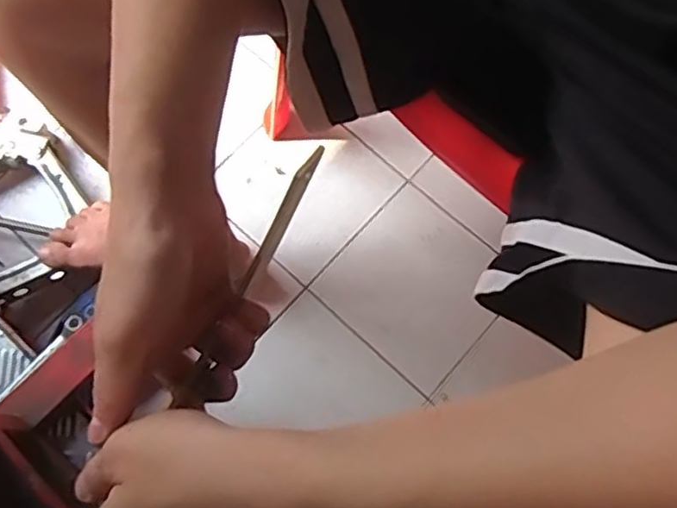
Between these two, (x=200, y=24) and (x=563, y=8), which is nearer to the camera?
(x=200, y=24)

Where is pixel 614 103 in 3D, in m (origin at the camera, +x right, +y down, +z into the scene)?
(0.153, -0.084, 0.365)

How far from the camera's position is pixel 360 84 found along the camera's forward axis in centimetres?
45.4

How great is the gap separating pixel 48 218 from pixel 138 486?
66.9cm

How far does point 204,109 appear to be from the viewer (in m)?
0.31

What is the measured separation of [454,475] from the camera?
24.7 cm

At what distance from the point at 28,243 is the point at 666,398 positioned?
77.8 cm

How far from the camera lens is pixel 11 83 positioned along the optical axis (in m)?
0.86

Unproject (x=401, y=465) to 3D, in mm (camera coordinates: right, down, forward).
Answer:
(23, 79, 251)

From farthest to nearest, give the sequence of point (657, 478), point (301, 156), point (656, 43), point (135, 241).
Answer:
point (301, 156) > point (656, 43) > point (135, 241) > point (657, 478)

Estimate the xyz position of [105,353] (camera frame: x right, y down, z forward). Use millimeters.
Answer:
(-101, 43, 285)

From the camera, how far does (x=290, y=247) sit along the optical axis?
0.83 meters

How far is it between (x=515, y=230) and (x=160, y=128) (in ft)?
0.81

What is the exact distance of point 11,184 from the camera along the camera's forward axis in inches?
33.32

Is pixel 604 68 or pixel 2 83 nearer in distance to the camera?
pixel 604 68

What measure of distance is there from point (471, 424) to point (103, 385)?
158mm

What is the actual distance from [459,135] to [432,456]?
28.5 cm

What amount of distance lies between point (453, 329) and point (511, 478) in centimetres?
57.9

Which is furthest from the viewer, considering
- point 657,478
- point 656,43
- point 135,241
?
point 656,43

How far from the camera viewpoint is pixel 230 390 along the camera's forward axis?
361 mm

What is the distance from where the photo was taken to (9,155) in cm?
81.3

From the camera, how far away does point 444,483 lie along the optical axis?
0.804 feet

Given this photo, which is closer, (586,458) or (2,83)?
(586,458)
